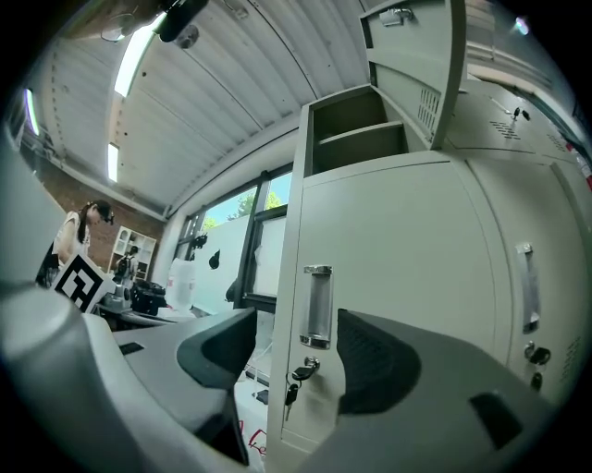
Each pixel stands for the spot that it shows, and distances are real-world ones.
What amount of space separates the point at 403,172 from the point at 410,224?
0.290ft

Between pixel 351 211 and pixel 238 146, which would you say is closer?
pixel 351 211

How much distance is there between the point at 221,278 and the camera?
1.487m

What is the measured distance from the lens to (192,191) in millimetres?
2238

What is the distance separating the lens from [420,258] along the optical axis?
0.417 feet

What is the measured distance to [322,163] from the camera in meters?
0.391

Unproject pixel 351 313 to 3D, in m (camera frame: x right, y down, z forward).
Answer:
(0.037, 0.048, 0.084)

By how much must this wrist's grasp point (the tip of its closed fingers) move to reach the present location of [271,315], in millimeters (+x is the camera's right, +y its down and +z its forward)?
(-187, 537, 927)

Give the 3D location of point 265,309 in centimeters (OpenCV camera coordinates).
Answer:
(-24.0, 55.1, 104.9)

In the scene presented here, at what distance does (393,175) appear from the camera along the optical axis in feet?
0.574

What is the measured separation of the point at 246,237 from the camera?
136.4 centimetres

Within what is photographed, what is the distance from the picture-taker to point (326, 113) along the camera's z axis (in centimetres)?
42.7

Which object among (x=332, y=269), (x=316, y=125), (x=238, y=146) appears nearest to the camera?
(x=332, y=269)

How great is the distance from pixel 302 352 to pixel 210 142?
2369 millimetres

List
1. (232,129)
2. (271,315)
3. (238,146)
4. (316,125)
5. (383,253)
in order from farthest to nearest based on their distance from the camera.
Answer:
(238,146) > (232,129) > (271,315) > (316,125) > (383,253)

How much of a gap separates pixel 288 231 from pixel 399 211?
169mm

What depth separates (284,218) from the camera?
1.314 meters

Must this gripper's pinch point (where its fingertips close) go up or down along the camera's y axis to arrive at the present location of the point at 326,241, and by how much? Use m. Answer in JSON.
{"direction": "up", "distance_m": 0.053}

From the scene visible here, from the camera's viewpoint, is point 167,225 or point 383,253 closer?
point 383,253

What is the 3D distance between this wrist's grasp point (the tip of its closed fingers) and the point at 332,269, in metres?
0.091

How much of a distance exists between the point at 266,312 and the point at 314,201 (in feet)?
3.596

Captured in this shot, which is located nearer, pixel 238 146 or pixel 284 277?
pixel 284 277

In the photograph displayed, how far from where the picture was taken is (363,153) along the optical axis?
1.223ft

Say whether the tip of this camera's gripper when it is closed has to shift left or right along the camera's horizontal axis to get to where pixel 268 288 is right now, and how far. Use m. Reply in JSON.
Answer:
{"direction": "left", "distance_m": 0.220}

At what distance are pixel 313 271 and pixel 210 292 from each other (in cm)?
181.6

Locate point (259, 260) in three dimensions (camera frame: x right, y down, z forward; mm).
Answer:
(-342, 185, 1289)
